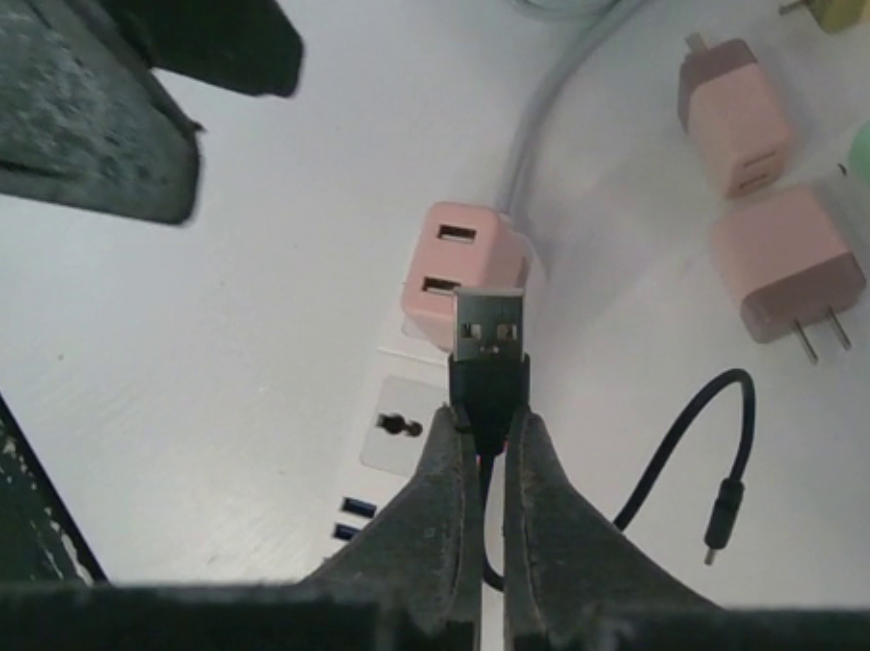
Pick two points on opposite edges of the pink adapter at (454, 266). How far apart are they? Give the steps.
Physical size ~ 4.3 cm
Opposite edges: (403, 311), (508, 220)
Apparent size = sqrt((508 - 403)**2 + (311 - 220)**2) = 139 px
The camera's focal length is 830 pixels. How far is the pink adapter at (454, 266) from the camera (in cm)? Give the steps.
Distance from the camera = focal length * physical size / apparent size = 830 * 4.3 / 139 = 25.7 cm
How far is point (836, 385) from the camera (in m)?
0.30
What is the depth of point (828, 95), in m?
0.33
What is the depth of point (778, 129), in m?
0.29
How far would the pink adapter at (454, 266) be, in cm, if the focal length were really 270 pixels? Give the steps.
Distance from the camera = focal length * physical size / apparent size = 270 * 4.3 / 139 = 8.4 cm
